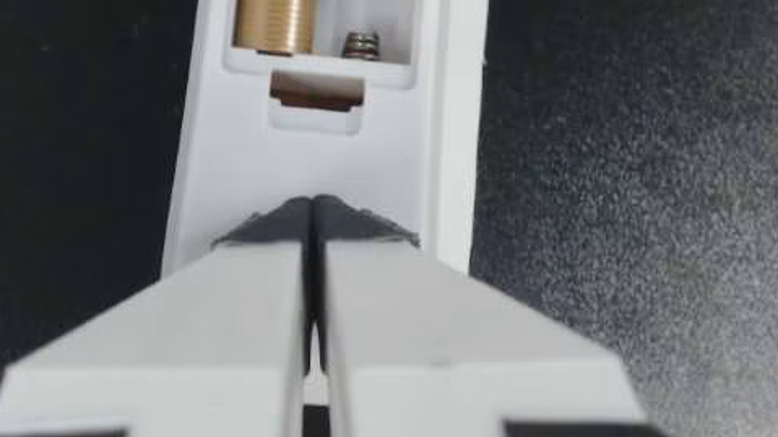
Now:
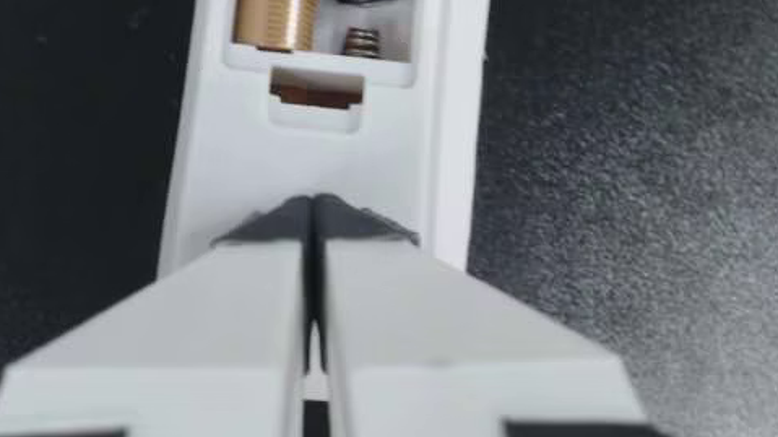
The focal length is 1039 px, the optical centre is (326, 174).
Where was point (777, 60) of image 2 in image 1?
[776, 63]
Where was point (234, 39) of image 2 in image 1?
[235, 43]
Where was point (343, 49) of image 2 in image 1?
[343, 52]
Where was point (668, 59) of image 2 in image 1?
[668, 62]
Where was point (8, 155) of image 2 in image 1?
[11, 164]
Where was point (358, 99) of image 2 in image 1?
[358, 102]
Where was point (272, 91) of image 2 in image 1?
[272, 95]
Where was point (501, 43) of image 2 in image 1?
[500, 48]
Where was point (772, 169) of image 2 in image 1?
[774, 171]
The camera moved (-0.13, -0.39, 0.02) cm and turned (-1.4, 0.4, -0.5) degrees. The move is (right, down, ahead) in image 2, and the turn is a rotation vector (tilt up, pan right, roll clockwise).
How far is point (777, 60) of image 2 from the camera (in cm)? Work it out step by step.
Same point in image 1: (776, 63)
Lens distortion: small
Corrected for the turn = (776, 63) rotated by (1.4, -0.4, 0.5) degrees = (770, 42)
Shift in y = 42 - 60 = -18 px
Pixels from centre = 42 - 174 = -132 px
Depth = (focal length * move down - pixels from centre * move ahead) / shift = (1039 * (-0.39) - (-132) * 0.02) / (-18) = (-405.21 - (-2.64)) / (-18) = -402.57 / (-18) = 22.4 cm
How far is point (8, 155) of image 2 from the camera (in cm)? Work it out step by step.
Same point in image 1: (11, 164)
Lens distortion: small
Corrected for the turn = (11, 164) rotated by (1.4, -0.4, 0.5) degrees = (3, 136)
Shift in y = 136 - 155 = -19 px
Pixels from centre = 136 - 174 = -38 px
Depth = (focal length * move down - pixels from centre * move ahead) / shift = (1039 * (-0.39) - (-38) * 0.02) / (-19) = (-405.21 - (-0.76)) / (-19) = -404.45 / (-19) = 21.3 cm
